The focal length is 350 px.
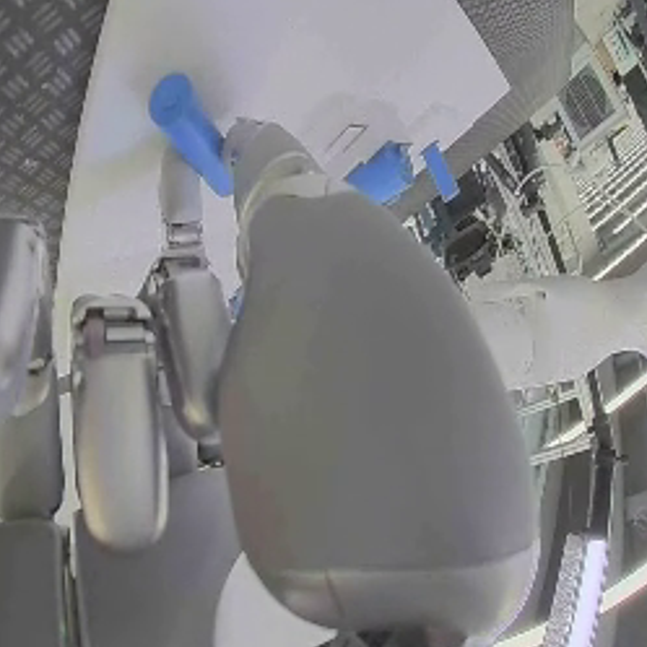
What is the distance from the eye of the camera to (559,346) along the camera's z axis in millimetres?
382

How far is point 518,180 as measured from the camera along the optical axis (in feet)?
2.486

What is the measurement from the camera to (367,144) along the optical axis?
21.4 cm

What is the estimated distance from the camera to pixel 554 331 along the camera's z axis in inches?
15.13

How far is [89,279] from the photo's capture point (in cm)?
17.8

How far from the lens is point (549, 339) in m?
0.385
